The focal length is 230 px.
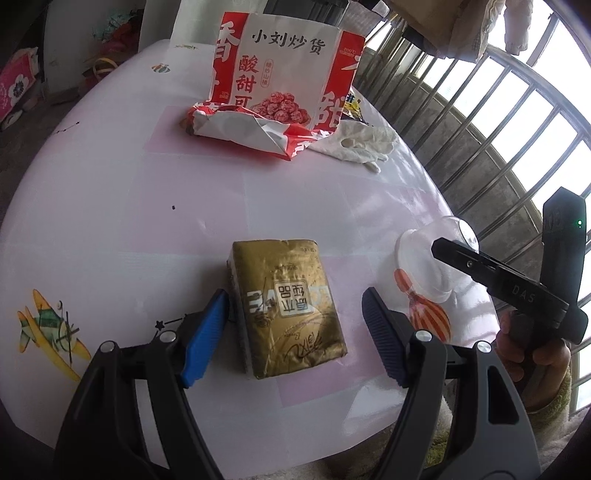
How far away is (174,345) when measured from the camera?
0.067 m

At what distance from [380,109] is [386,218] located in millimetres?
1496

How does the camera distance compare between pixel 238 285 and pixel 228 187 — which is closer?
pixel 238 285

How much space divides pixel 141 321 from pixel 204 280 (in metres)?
0.049

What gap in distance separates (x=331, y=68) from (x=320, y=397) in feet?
1.001

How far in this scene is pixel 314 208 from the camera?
0.200 meters

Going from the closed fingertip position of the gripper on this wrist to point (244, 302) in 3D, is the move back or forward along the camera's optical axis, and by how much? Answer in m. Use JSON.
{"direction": "back", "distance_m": 0.024}

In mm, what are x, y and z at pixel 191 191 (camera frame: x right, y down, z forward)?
(-82, -35, 162)

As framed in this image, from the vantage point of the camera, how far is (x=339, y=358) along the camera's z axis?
134 millimetres

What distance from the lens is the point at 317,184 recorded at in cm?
22.0

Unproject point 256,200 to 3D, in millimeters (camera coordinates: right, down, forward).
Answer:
(-32, -28, 181)

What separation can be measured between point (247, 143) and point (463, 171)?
1.071 metres

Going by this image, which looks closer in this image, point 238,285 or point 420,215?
point 238,285

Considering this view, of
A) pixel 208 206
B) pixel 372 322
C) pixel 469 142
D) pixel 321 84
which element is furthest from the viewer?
pixel 469 142

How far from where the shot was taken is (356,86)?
1.488 m

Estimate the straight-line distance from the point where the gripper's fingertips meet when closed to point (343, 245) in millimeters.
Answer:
76

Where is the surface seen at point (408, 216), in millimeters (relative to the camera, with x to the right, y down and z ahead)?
(137, -23, 253)

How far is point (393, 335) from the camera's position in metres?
0.077

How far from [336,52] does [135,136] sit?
232 millimetres

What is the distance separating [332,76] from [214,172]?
0.173 m

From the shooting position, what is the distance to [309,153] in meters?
0.246

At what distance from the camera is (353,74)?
207 mm

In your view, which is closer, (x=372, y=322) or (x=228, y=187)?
(x=372, y=322)

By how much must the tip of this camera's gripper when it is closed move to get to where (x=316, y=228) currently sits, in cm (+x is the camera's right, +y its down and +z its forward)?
(1.7, -4.1, 5.8)

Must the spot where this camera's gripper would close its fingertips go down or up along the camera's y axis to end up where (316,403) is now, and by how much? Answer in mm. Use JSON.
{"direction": "down", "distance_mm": 69}

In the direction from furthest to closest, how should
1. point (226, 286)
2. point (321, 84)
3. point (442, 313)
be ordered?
point (321, 84)
point (442, 313)
point (226, 286)

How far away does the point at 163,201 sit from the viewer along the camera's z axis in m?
0.148
